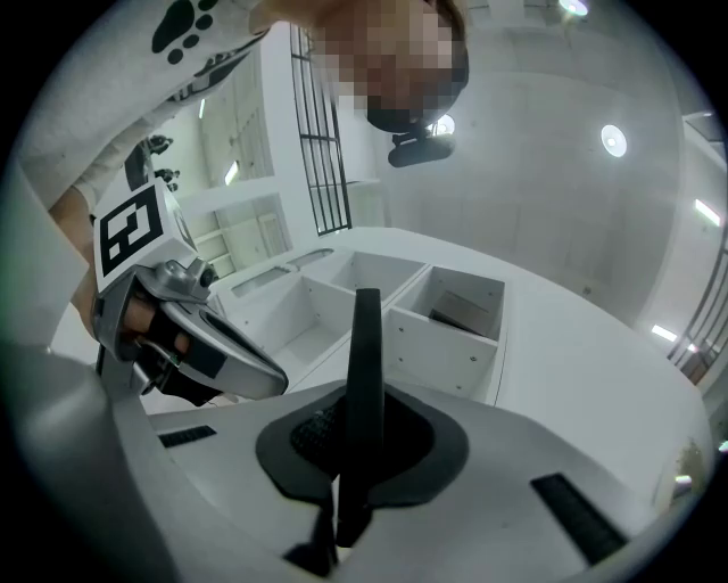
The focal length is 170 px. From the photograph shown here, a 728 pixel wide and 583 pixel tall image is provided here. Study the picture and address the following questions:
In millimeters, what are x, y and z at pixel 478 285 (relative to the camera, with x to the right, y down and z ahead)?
(423, 0, 574)

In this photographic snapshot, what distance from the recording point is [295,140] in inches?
80.71

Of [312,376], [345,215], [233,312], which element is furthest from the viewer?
[345,215]

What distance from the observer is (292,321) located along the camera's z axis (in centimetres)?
71.8

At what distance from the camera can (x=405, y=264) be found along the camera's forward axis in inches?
30.16

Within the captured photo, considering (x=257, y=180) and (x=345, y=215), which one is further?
(x=345, y=215)

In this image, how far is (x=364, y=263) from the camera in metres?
0.928

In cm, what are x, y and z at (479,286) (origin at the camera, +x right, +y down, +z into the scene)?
(42.8, 0.4, 57.3)

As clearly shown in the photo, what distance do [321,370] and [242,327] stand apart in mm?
451

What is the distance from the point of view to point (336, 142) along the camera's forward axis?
9.351ft

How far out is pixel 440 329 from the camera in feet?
1.211

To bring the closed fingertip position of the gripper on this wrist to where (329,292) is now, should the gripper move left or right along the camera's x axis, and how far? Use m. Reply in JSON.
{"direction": "left", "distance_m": 0.127}

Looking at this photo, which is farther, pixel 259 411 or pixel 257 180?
pixel 257 180

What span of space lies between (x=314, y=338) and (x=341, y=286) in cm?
32.7

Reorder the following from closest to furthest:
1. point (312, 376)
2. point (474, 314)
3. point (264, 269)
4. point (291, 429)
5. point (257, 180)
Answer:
point (291, 429), point (312, 376), point (474, 314), point (264, 269), point (257, 180)

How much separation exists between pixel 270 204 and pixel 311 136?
1602mm

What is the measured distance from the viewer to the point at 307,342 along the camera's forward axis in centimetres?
70.3

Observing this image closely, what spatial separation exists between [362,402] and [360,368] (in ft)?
0.059

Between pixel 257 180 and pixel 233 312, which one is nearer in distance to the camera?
pixel 233 312

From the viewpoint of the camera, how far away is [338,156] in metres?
2.912

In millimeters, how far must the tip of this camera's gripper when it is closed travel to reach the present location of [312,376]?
243

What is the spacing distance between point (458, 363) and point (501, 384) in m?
0.156

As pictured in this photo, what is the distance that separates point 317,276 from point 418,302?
47.3cm

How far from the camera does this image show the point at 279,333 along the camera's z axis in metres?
0.676

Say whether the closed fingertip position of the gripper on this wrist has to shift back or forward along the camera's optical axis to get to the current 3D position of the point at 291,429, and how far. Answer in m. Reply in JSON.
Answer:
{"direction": "back", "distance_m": 0.058}

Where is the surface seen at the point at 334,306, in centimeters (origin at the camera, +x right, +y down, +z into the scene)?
(-11.7, 8.2, 64.0)

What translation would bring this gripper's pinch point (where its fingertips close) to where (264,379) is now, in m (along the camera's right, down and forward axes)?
(-0.070, 0.019, 0.003)
